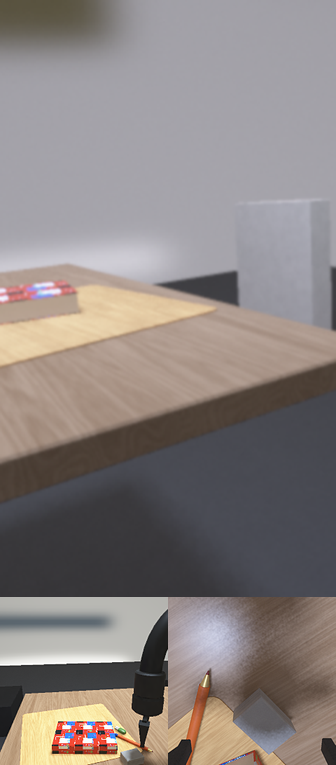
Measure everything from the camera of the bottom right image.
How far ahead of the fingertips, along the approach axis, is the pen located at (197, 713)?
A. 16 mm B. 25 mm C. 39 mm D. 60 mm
D.
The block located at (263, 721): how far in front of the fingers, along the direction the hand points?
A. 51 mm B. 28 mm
A.
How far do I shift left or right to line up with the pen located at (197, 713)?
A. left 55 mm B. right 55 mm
A.
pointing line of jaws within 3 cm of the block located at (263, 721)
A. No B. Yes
B.
